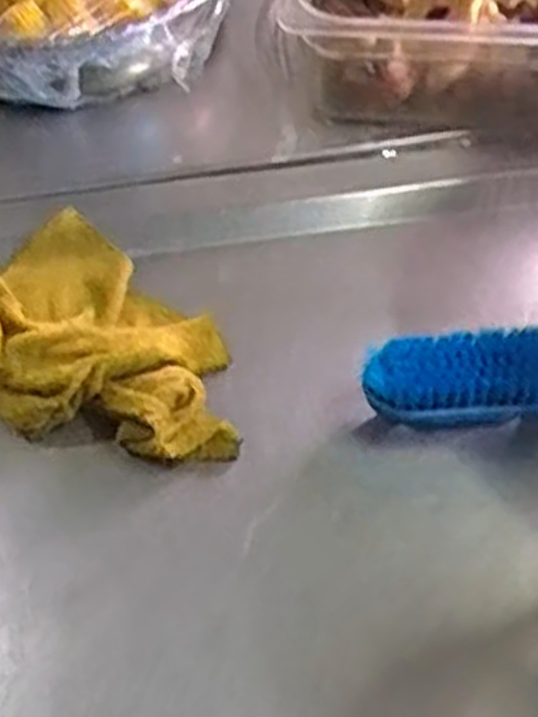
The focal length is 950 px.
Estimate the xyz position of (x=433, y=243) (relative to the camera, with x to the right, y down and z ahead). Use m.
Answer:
(0.120, -0.084, 0.713)

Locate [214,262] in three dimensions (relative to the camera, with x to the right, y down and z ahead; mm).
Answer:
(-41, -71, 707)

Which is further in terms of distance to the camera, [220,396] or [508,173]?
[508,173]

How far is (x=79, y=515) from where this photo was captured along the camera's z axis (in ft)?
1.828

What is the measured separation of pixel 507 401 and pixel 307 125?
33.0 cm

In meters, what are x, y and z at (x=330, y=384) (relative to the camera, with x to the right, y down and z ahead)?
(0.040, 0.017, 0.630)

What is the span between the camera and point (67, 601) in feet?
1.698

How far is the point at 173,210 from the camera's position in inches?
28.36

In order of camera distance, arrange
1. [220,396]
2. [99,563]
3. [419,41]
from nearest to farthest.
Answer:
[99,563] < [220,396] < [419,41]

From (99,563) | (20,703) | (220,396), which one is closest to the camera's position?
(20,703)

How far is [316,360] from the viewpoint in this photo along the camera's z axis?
646 millimetres

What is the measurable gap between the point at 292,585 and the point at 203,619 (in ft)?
0.171

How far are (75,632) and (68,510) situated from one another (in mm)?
78

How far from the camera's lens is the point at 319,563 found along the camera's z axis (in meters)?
0.527

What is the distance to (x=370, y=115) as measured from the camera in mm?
786

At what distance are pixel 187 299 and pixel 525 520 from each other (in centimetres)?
27.3

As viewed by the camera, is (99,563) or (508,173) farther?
(508,173)

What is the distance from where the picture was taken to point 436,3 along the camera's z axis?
2.486ft

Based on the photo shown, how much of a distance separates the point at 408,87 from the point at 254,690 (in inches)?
18.68

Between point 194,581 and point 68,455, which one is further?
point 68,455

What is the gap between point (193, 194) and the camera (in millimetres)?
725

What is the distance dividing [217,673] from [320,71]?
0.478 metres

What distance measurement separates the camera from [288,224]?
726 millimetres
